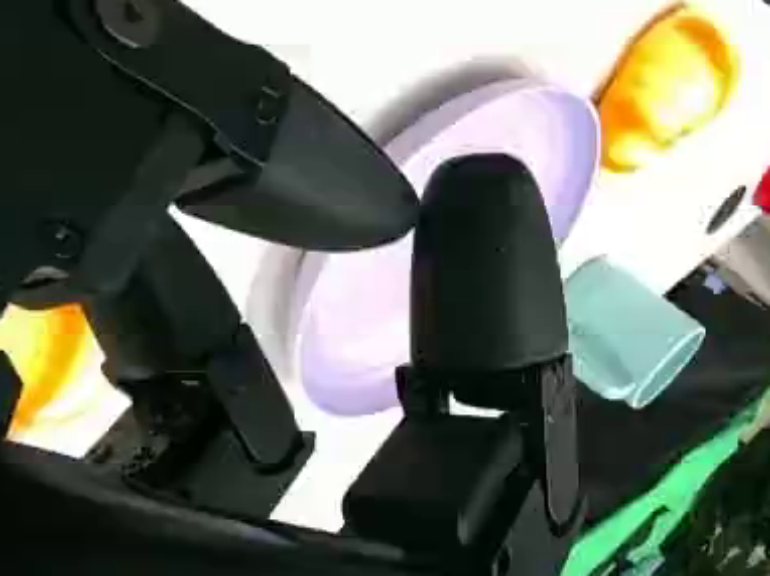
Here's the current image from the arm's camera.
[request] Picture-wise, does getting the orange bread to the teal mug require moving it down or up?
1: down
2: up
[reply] 1
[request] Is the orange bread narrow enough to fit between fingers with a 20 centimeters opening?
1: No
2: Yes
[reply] 2
